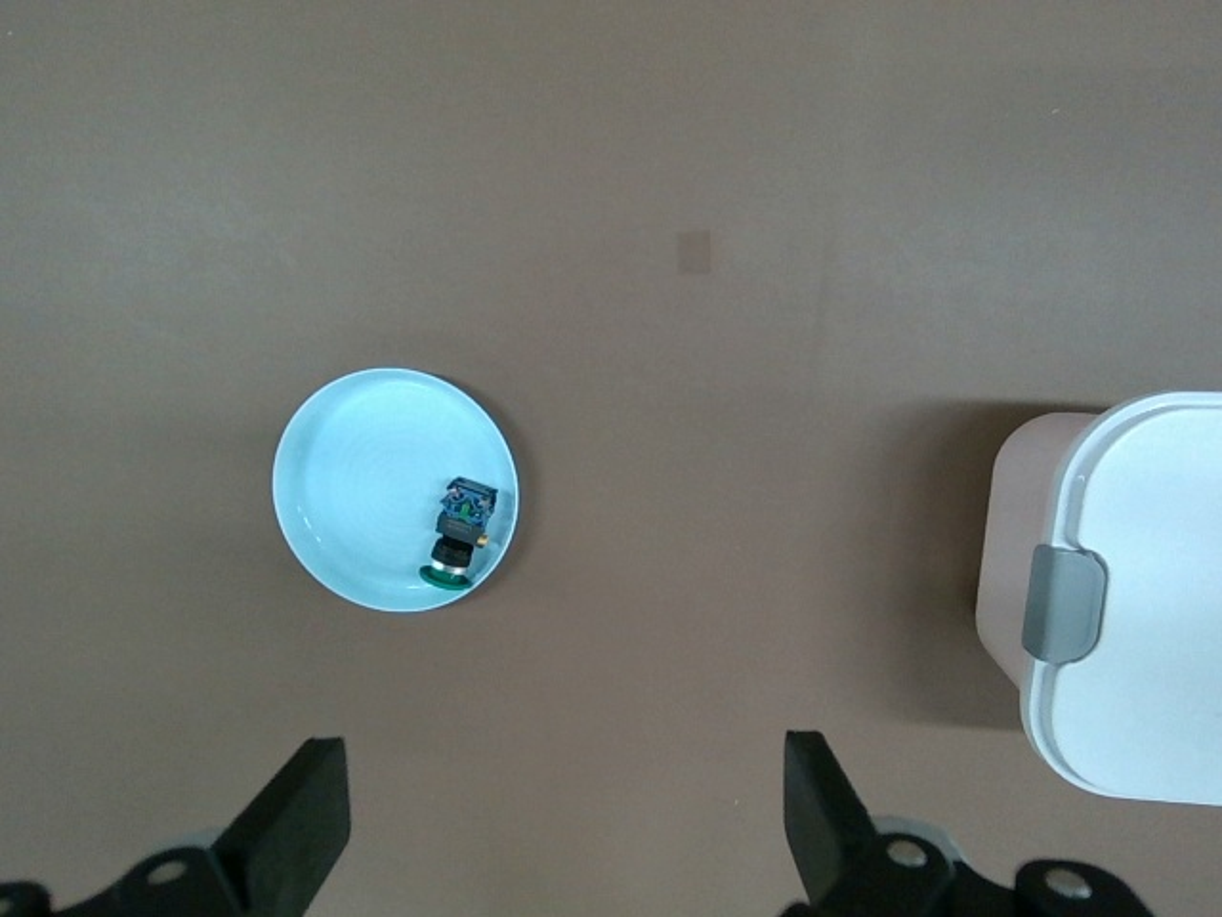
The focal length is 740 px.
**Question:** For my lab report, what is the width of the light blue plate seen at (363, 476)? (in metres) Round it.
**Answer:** 0.18

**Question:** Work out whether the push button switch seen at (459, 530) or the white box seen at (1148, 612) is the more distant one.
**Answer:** push button switch

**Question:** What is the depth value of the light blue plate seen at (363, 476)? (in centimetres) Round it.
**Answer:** 56

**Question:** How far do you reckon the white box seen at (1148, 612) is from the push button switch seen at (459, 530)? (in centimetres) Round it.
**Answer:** 43

